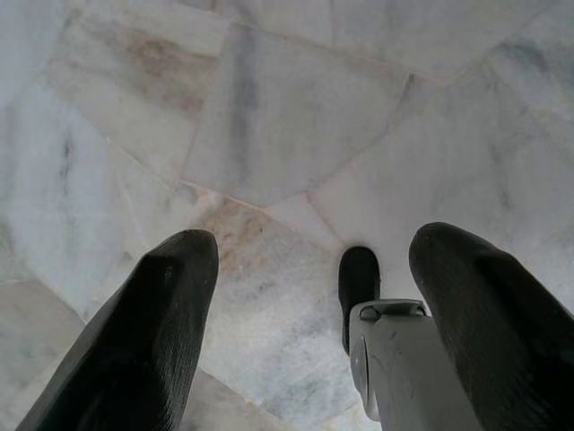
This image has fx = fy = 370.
I want to know how far the point at (433, 307) is from the camera. Tell me briefly. Approximately 9.3 centimeters.
Need depth of the floor located at (270, 118) from the camera. Tell me briefly. 67.1 centimeters from the camera.
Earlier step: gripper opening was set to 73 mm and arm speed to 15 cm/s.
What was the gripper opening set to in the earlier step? The gripper opening was set to 73 mm.
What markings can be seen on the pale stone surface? Grey and brown veins and patches
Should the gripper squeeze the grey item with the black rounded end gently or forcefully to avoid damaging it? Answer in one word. Gently
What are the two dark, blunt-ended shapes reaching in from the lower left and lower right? They are the fingers of the gripper.
